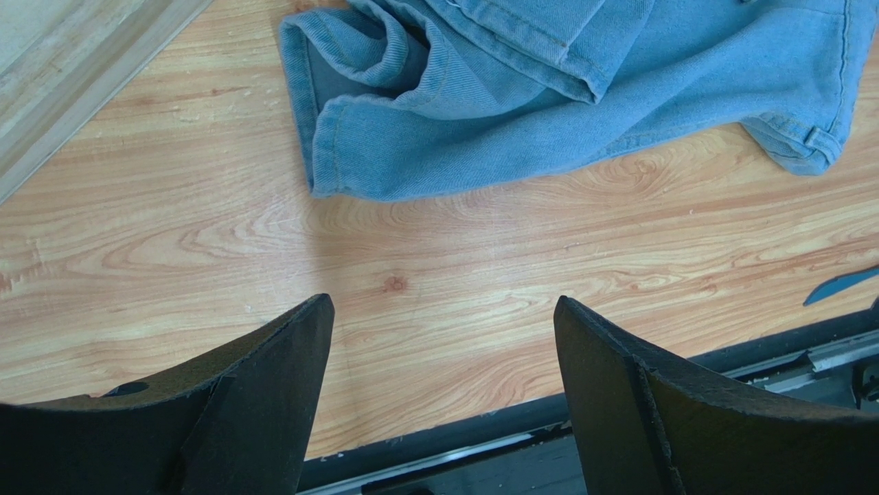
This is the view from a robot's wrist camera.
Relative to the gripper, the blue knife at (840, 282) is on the right.
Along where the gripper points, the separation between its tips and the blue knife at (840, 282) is 15.4 centimetres.
